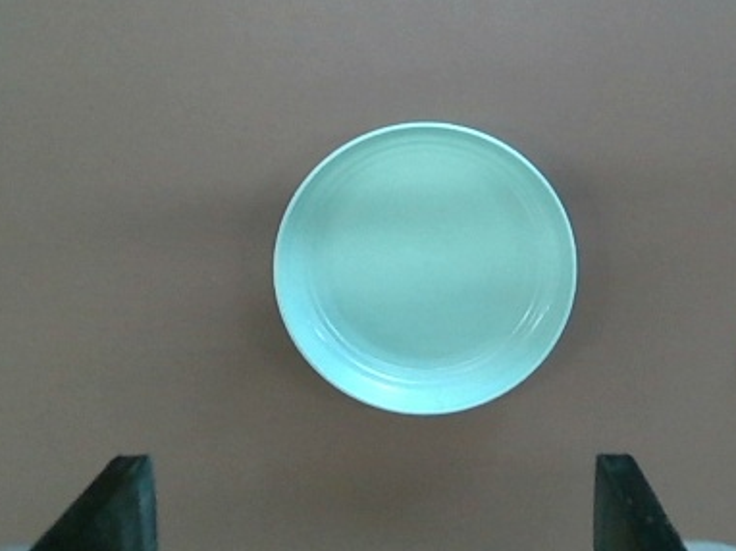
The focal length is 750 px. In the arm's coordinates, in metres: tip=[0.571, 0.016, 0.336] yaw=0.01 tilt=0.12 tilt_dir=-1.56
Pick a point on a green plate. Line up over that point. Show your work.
Green plate: at (424, 259)
Where the gripper would land: (408, 177)
Offset right in the picture ≈ 0.010 m
Offset up in the picture ≈ -0.057 m
Picture right, in the arm's axes = (cos(yaw), sin(yaw)) = (cos(0.01), sin(0.01)) = (1.000, 0.010)
Picture up, in the arm's axes = (-sin(yaw), cos(yaw)) = (-0.010, 1.000)
Move = offset right × picture right + offset up × picture up = 0.010 × (1.000, 0.010) + (-0.057) × (-0.010, 1.000) = (0.011, -0.057) m
New position = tip + move = (0.571, 0.016) + (0.011, -0.057) = (0.582, -0.041) m
Distance to move = √(0.011² + (-0.057)²) = 0.058 m
Lined up before the move (within 0.02 m)? 0.058 ≥ 0.02, so no
